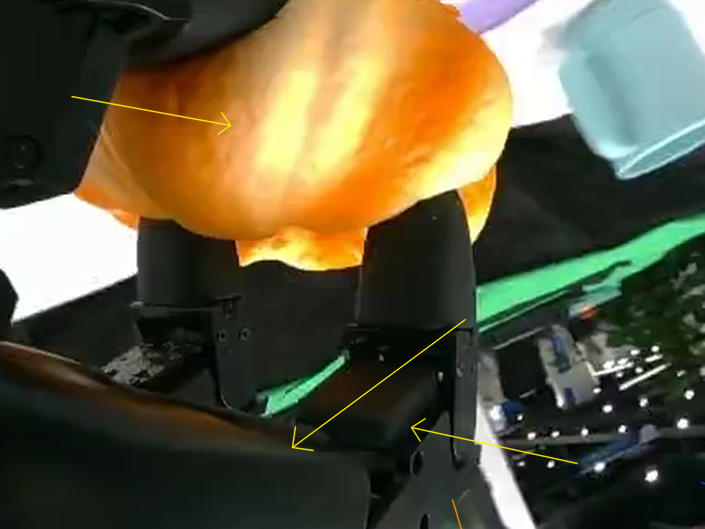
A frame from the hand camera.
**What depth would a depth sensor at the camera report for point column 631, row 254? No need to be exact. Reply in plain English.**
I'd say 1.0 metres.

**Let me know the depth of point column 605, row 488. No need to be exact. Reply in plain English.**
Somewhere near 5.2 metres.

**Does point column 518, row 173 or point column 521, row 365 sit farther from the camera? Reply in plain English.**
Farther: point column 521, row 365

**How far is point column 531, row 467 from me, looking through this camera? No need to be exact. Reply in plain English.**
It's about 5.5 metres away.

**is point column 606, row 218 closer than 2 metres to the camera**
yes

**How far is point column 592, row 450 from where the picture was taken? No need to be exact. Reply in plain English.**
5.2 metres or so.

